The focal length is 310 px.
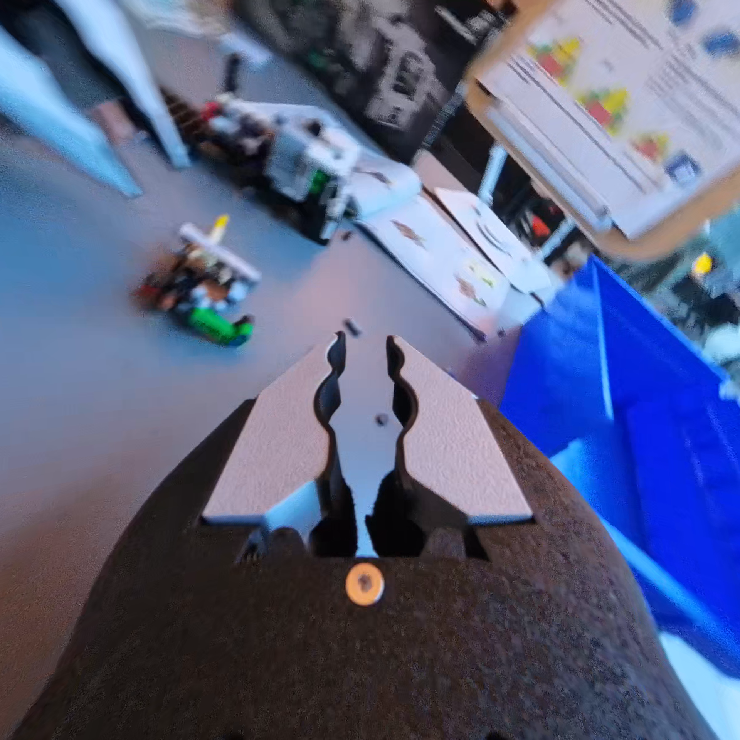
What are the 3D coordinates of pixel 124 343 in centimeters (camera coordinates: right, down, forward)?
(-12.7, -1.3, 16.1)

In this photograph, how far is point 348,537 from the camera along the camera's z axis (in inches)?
6.47

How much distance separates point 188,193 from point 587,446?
0.433 m

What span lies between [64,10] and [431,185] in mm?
474

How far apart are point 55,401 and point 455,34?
0.567 m

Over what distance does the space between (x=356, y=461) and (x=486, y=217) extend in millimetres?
536

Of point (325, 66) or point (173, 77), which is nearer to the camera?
point (173, 77)

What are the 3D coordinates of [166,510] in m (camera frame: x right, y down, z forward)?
(-0.042, 0.029, 0.064)

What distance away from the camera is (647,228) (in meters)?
0.352

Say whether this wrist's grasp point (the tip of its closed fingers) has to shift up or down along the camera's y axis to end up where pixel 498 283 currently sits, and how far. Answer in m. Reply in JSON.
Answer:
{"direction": "up", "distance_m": 0.107}

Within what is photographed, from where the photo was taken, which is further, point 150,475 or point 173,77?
point 173,77

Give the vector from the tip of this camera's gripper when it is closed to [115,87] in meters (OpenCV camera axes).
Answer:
(-0.127, -0.127, 0.004)

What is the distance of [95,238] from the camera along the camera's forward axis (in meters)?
0.182

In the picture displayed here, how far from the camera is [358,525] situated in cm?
17.2

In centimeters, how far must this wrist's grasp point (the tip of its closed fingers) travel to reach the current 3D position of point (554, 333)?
22.6

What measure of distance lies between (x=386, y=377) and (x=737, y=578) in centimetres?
29.9

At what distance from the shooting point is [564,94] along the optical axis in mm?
372

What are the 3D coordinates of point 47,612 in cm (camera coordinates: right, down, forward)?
(-11.0, 8.3, 10.6)

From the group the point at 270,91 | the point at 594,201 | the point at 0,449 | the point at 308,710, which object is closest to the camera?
the point at 308,710

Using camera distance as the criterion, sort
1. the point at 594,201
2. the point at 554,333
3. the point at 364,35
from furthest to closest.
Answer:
the point at 364,35 → the point at 594,201 → the point at 554,333

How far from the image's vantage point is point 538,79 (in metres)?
0.380

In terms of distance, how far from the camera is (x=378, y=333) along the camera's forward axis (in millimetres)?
262

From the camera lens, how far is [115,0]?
1.061 feet

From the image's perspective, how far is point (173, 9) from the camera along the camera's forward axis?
0.380 metres

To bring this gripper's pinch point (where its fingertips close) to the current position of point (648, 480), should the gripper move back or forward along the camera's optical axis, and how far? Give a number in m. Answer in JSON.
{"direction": "forward", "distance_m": 0.176}

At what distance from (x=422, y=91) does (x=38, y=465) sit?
0.575m

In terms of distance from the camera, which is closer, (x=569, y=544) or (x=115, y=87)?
(x=569, y=544)
